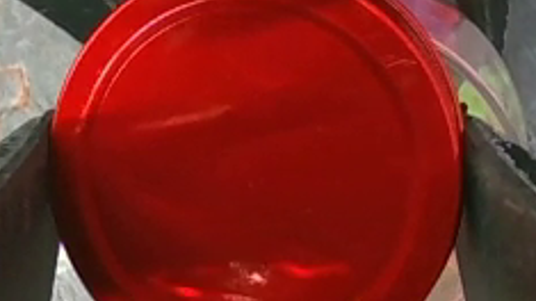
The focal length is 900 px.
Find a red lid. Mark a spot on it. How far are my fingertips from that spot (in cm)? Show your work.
Where the fingertips would meet: pixel (260, 149), depth ≈ 14.9 cm
Red lid: pixel (258, 119), depth ≈ 13.0 cm
Ahead = object depth − fingertip depth = 13.0 − 14.9 = -1.9 cm
Right of the fingertips ≈ 0.0 cm
Down from the fingertips ≈ -0.7 cm
Straight-line distance = √(ahead² + right² + down²) = √((-1.9)² + 0.0² + (-0.7)²) = 2.0 cm
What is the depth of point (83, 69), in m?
0.135
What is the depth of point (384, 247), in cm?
12.8
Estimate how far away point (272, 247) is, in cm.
13.0
